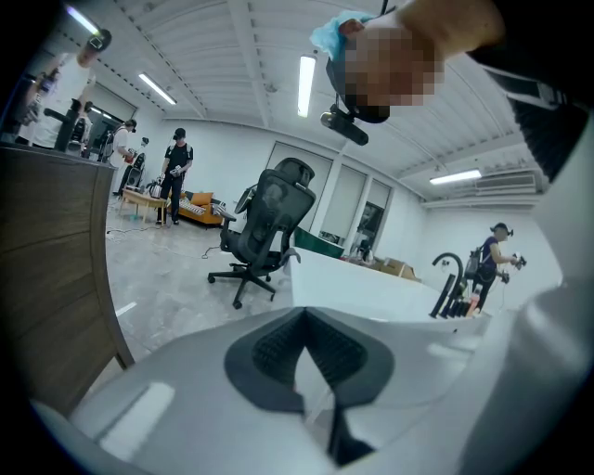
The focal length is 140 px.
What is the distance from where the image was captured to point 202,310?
75.1cm

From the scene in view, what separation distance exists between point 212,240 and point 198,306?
1587mm

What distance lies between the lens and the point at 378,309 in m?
0.60

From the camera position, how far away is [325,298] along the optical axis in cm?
60.5

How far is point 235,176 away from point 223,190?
0.44 meters

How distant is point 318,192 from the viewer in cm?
333.1

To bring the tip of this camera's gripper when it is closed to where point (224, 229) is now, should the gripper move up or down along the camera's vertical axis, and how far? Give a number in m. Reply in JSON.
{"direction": "up", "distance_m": 0.117}

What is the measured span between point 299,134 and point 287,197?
9.241 ft

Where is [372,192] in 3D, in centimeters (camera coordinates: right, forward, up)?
(194.2, 343.8, 122.9)

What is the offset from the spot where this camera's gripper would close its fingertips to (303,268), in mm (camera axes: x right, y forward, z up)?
(6, 685, -124)

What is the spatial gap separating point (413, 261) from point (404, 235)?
3.105 feet

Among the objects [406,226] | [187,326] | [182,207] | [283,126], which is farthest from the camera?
[406,226]

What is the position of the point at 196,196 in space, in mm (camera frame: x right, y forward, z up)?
(-2451, 2773, 983)

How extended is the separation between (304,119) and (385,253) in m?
3.81

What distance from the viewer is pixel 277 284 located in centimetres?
146.9

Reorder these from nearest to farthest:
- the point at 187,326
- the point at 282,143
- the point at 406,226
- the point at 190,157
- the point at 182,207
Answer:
the point at 187,326 < the point at 190,157 < the point at 182,207 < the point at 282,143 < the point at 406,226

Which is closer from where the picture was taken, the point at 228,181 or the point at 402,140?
the point at 402,140

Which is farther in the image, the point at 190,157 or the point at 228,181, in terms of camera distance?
the point at 228,181

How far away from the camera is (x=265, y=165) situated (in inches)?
120.20

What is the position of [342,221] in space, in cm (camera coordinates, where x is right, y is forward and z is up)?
(105.7, 347.6, 42.6)

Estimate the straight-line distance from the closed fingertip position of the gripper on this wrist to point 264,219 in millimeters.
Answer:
885

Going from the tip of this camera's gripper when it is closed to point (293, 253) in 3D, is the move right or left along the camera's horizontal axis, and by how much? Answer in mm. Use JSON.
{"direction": "left", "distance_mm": 46}

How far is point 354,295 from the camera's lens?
701 mm

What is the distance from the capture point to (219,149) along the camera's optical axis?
9.425 ft

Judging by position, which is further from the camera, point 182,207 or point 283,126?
point 283,126

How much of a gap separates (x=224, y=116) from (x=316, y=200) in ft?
10.62

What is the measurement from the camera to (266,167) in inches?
122.81
